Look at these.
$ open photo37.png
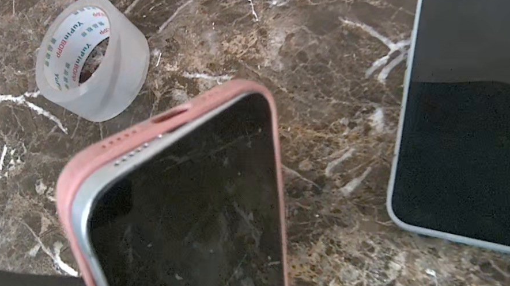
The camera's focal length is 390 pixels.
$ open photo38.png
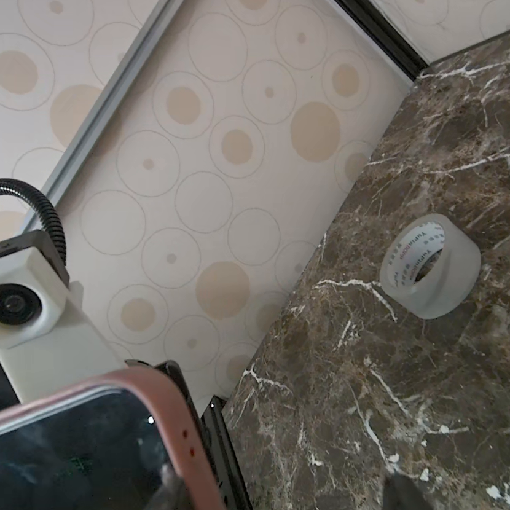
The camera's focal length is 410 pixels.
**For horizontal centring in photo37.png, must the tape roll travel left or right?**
right

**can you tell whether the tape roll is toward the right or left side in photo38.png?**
right

